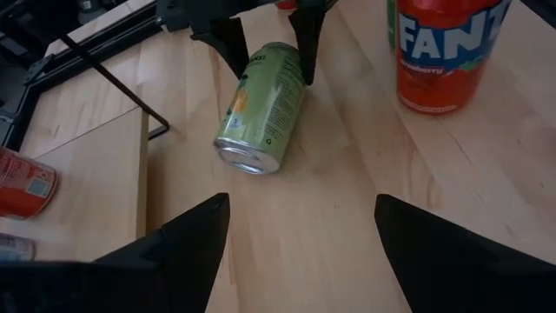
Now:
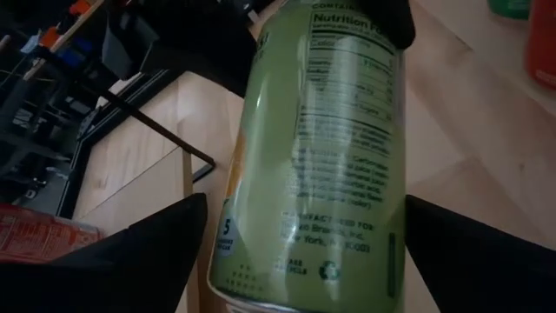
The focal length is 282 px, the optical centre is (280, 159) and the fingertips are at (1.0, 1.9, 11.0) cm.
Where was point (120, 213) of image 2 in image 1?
[76, 159]
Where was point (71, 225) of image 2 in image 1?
[30, 161]
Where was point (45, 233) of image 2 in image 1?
[7, 164]
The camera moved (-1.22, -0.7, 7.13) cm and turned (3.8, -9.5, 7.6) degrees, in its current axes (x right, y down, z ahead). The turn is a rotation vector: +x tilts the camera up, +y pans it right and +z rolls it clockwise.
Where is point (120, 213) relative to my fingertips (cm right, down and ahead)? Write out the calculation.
In image 1: (76, 159)
Lens distortion: small
Without the rotation = (76, 159) rotated by (-3.8, 9.5, -7.6) degrees = (142, 198)
Parallax in x = 142 − 120 = 22 px
Pixels from centre = 142 − 280 = -138 px
Depth = (focal length × move right − pixels from centre × move ahead) ÷ parallax = (282 × (-1.22) − (-138) × 7.13) ÷ 22 = (-344.04 − (-983.94)) ÷ 22 = 639.9 ÷ 22 = 29.1 cm
Right of the camera = (x − centre x) × depth ÷ focal length = (120 − 280) × 29.1 ÷ 282 = -16.5 cm
Down from the camera = (y − centre y) × depth ÷ focal length = (213 − 159) × 29.1 ÷ 282 = 5.6 cm
Offset = (right, down, depth) − fingertips = (-16.5, 5.6, 29.1) − (1.0, 1.9, 11.0) = (-17.5, 3.7, 18.1) cm
Between the fingers? no
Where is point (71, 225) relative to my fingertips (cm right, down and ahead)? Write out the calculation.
In image 1: (30, 161)
Lens distortion: small
Without the rotation = (30, 161) rotated by (-3.8, 9.5, -7.6) degrees = (105, 205)
Parallax in x = 105 − 71 = 34 px
Pixels from centre = 105 − 280 = -175 px
Depth = (focal length × move right − pixels from centre × move ahead) ÷ parallax = (282 × (-1.22) − (-175) × 7.13) ÷ 34 = (-344.04 − (-1247.75)) ÷ 34 = 903.71 ÷ 34 = 26.6 cm
Right of the camera ≈ -19.9 cm
Down from the camera ≈ 6.3 cm
Offset = (right, down, depth) − fingertips = (-19.9, 6.3, 26.6) − (1.0, 1.9, 11.0) = (-20.9, 4.4, 15.6) cm
Between the fingers? no
